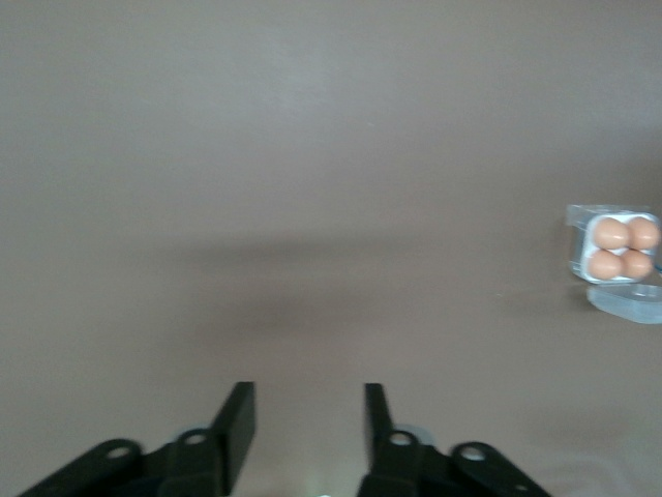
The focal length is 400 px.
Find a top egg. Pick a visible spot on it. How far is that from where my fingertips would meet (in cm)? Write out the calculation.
Where the fingertips would meet: pixel (309, 404), depth: about 16.4 cm
Top egg: pixel (610, 232), depth: about 53.5 cm
Ahead = object depth - fingertip depth = 53.5 - 16.4 = 37.1 cm
Right of the fingertips: about 38.3 cm
Down from the fingertips: about -9.0 cm
Total distance = sqrt(ahead^2 + right^2 + down^2) = sqrt(37.1^2 + 38.3^2 + (-9.0)^2) = 54.1 cm
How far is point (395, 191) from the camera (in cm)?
53.5
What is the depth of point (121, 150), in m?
0.485
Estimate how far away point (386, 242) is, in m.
0.551
